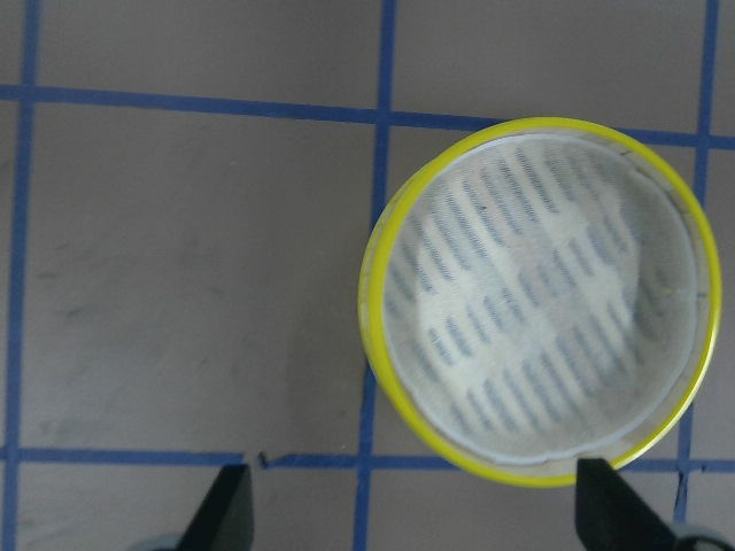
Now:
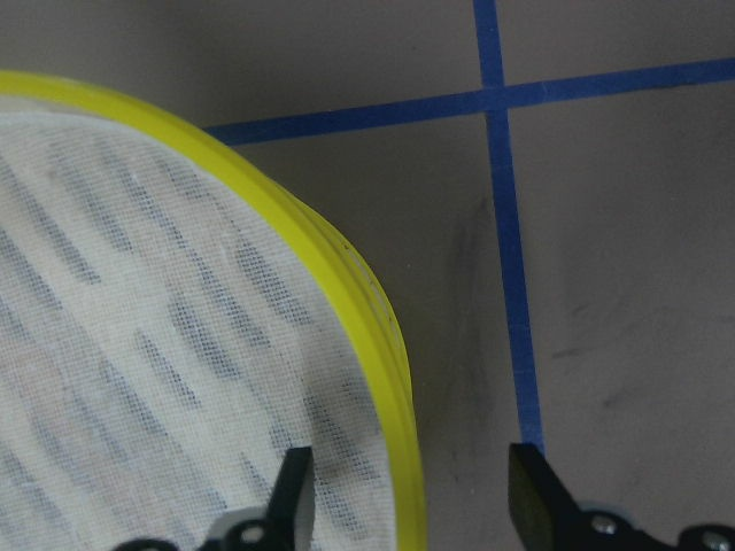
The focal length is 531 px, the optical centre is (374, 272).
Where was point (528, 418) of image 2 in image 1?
[14, 315]
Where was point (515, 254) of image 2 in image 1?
[23, 201]
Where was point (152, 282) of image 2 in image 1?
out of view
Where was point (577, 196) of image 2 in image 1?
[73, 170]
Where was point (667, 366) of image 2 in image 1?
[116, 296]
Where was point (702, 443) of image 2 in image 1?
[131, 351]
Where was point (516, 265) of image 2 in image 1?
[23, 209]
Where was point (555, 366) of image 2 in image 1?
[38, 283]
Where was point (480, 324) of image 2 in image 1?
out of view
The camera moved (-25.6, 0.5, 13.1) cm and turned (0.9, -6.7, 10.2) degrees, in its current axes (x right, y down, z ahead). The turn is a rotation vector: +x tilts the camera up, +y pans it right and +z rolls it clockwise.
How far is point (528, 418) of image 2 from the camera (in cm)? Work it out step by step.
Match in image 1: (14, 315)
Lens distortion: small
Corrected for the turn = (14, 315) rotated by (-0.9, 6.7, -10.2) degrees = (110, 374)
Shift in x = 110 − 528 = -418 px
Pixels from centre = 110 − 374 = -264 px
Depth = (focal length × move right − pixels from centre × move ahead) / shift = (531 × (-25.6) − (-264) × 13.1) / (-418) = (-13593.6 − (-3458.4)) / (-418) = -10135.2 / (-418) = 24.2 cm
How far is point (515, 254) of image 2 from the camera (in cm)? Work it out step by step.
Match in image 1: (23, 201)
Lens distortion: small
Corrected for the turn = (23, 201) rotated by (-0.9, 6.7, -10.2) degrees = (101, 268)
Shift in x = 101 − 515 = -414 px
Pixels from centre = 101 − 374 = -273 px
Depth = (focal length × move right − pixels from centre × move ahead) / shift = (531 × (-25.6) − (-273) × 13.1) / (-414) = (-13593.6 − (-3576.3)) / (-414) = -10017.3 / (-414) = 24.2 cm
